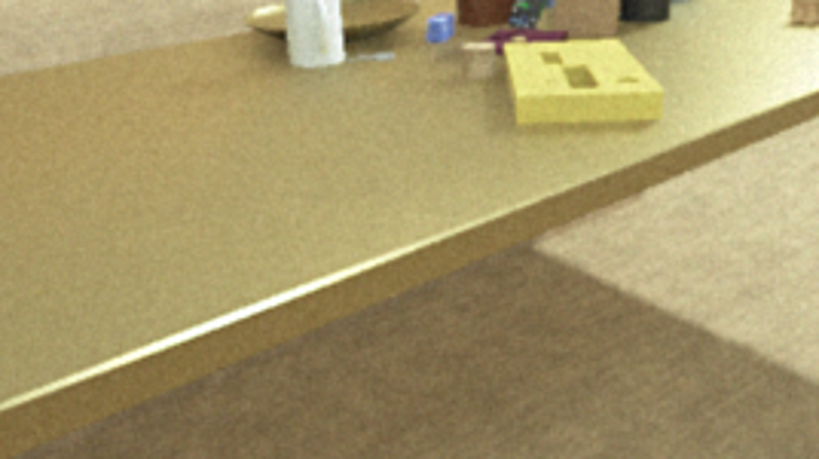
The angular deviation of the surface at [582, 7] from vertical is 0 deg.
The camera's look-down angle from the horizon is 26 deg.
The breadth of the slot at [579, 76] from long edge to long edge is 1.0 inches.
